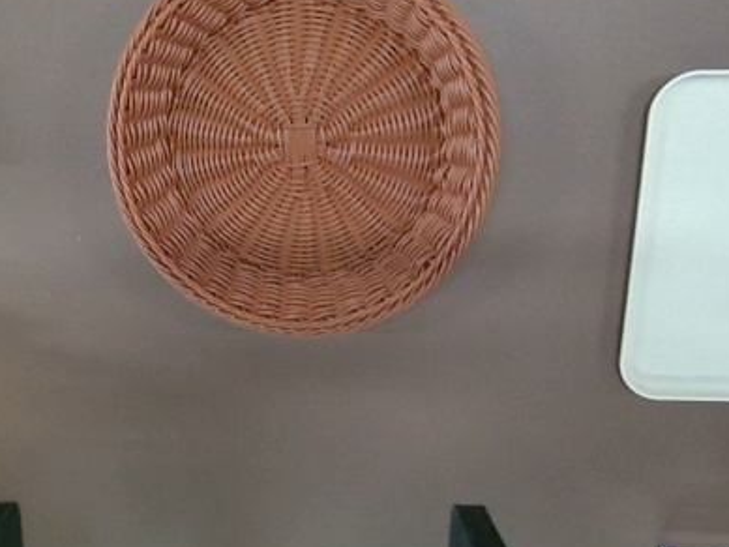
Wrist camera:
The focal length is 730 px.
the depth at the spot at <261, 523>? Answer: 68.2 cm
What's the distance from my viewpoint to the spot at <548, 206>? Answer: 59.8 cm
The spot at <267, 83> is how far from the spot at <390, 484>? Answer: 37.0 cm
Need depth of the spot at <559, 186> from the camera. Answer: 59.3 cm
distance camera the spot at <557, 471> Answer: 65.9 cm
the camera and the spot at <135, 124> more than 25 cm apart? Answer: yep
